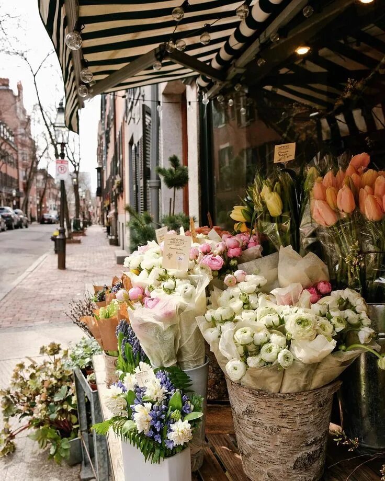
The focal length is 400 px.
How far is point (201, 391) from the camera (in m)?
1.34
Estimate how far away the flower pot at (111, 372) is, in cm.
178.7
